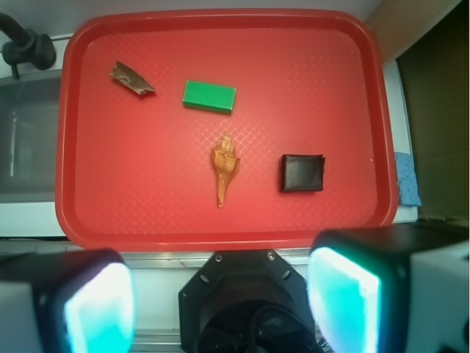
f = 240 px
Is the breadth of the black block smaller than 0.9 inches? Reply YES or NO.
NO
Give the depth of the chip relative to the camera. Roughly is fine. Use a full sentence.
By my estimate, the chip is 11 inches from the camera.
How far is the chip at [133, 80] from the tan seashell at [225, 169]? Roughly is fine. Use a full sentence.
The real-world distance between the chip and the tan seashell is approximately 6 inches.
